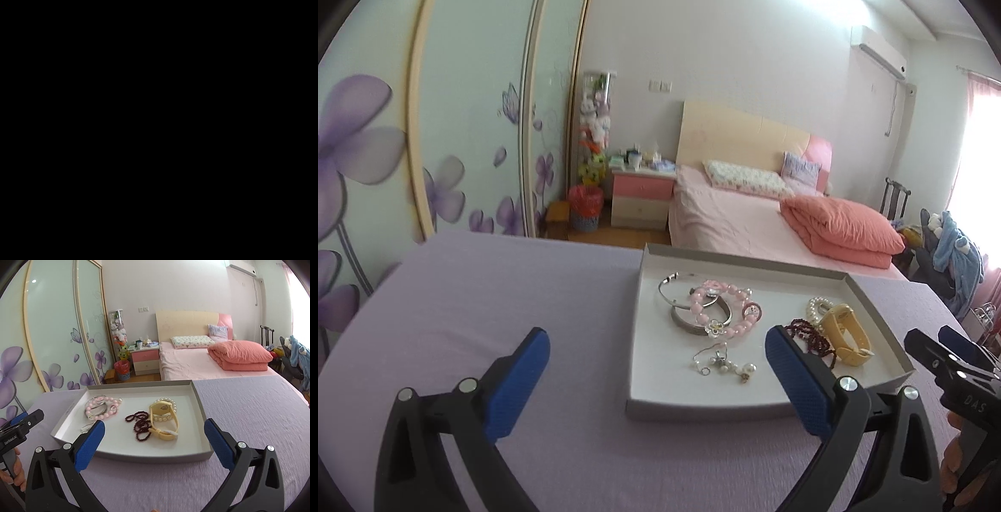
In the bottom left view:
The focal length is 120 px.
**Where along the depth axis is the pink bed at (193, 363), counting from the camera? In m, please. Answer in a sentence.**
Looking through the camera, the pink bed at (193, 363) is about 1.222 meters away.

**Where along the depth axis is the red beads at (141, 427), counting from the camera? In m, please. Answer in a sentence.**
Looking through the camera, the red beads at (141, 427) is about 0.230 meters away.

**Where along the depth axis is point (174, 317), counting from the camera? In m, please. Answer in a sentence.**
Looking through the camera, point (174, 317) is about 1.802 meters away.

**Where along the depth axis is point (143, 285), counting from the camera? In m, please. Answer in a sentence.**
Looking through the camera, point (143, 285) is about 1.532 meters away.

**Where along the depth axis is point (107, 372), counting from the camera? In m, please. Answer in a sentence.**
Looking through the camera, point (107, 372) is about 1.815 meters away.

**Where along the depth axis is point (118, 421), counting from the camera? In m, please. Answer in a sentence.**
Looking through the camera, point (118, 421) is about 0.255 meters away.

